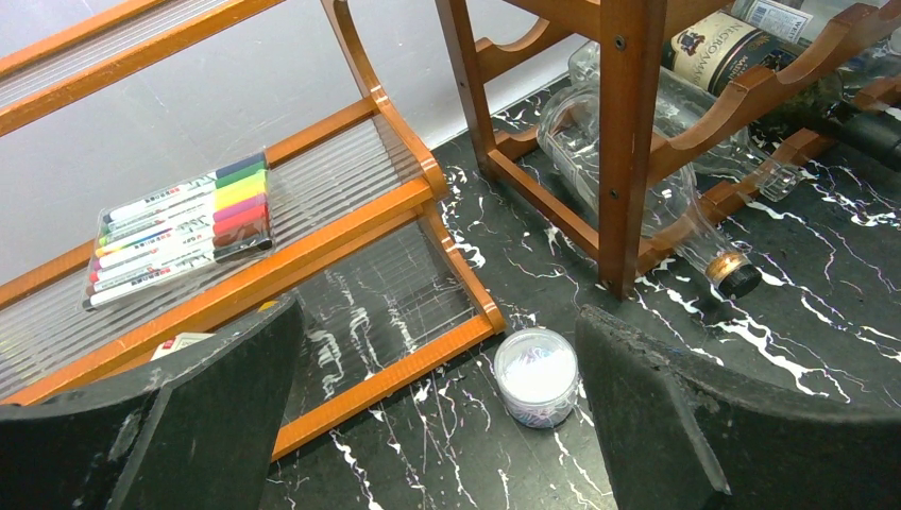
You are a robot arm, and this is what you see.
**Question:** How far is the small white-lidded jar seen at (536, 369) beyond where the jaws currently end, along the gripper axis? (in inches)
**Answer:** Approx. 2.7 in.

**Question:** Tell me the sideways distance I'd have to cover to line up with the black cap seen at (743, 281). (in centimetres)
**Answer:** 21.8 cm to the right.

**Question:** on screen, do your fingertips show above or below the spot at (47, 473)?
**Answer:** Above.

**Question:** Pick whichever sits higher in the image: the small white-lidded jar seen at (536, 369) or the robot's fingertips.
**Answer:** The robot's fingertips.

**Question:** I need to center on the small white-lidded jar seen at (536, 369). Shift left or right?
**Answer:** Right!

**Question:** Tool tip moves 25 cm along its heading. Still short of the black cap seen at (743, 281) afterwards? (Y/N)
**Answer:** N.

